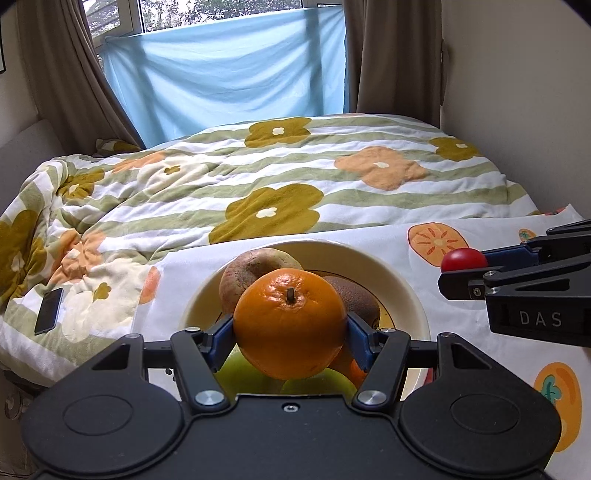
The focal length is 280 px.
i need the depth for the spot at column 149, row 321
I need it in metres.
0.250 m
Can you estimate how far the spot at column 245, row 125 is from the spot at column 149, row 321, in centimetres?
106.4 cm
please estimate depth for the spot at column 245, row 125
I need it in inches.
43.3 in
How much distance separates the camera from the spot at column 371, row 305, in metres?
0.204 m
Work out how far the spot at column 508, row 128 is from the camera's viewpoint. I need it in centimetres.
77.4 cm
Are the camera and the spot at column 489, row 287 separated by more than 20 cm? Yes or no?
no
